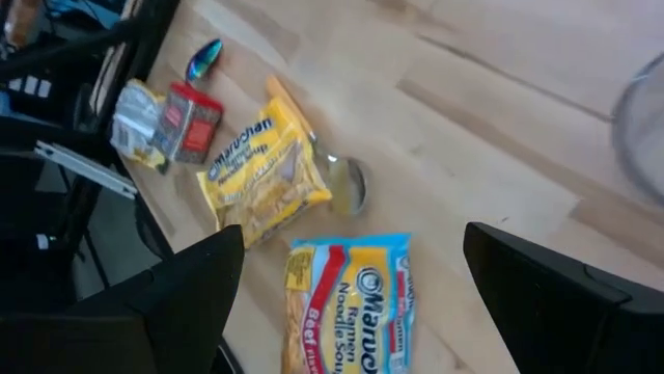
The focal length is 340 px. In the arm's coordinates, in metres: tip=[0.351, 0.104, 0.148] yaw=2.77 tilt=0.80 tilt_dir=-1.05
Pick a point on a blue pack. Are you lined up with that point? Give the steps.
Blue pack: at (353, 306)
Going straight down, the gripper lands at: (489, 232)
Gap right in the picture ≈ -0.082 m
Gap up in the picture ≈ -0.053 m
Picture right, in the arm's axes = (cos(yaw), sin(yaw)) = (cos(2.77), sin(2.77)) = (-0.932, 0.363)
Picture up, in the arm's axes = (-sin(yaw), cos(yaw)) = (-0.363, -0.932)
Move = gap right × picture right + gap up × picture up = -0.082 × (-0.932, 0.363) + (-0.053) × (-0.363, -0.932) = (0.096, 0.020) m
Goal = tip + move = (0.351, 0.104) + (0.096, 0.020) = (0.447, 0.124) m
Distance to move = √(0.096² + 0.020²) = 0.098 m
Lined up (within 0.02 m)? 0.098 ≥ 0.02, so no
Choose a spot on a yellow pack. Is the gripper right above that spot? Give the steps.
Yellow pack: at (265, 166)
Going straight down, the gripper lands at: (489, 232)
Gap right in the picture ≈ -0.181 m
Gap up in the picture ≈ 0.057 m
Picture right, in the arm's axes = (cos(yaw), sin(yaw)) = (cos(2.77), sin(2.77)) = (-0.932, 0.363)
Picture up, in the arm's axes = (-sin(yaw), cos(yaw)) = (-0.363, -0.932)
Move = gap right × picture right + gap up × picture up = -0.181 × (-0.932, 0.363) + 0.057 × (-0.363, -0.932) = (0.148, -0.119) m
Goal = tip + move = (0.351, 0.104) + (0.148, -0.119) = (0.499, -0.015) m
Distance to move = √(0.148² + (-0.119)²) = 0.190 m
Lined up (within 0.02 m)? 0.190 ≥ 0.02, so no
